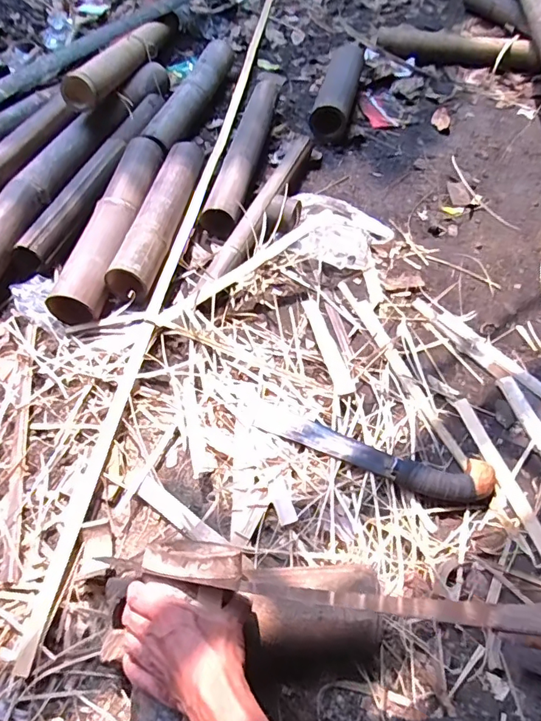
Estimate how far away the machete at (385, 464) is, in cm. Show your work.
Opposite edges: (256, 426), (494, 490)
Real size ≈ 32.8 cm
Size in pixels = sqrt((494 - 256)^2 + (490 - 426)^2) = 246 px
Focal length ≈ 480 px
Depth = focal length * real size / size in pixels = 480 * 32.8 / 246 = 64.0 cm
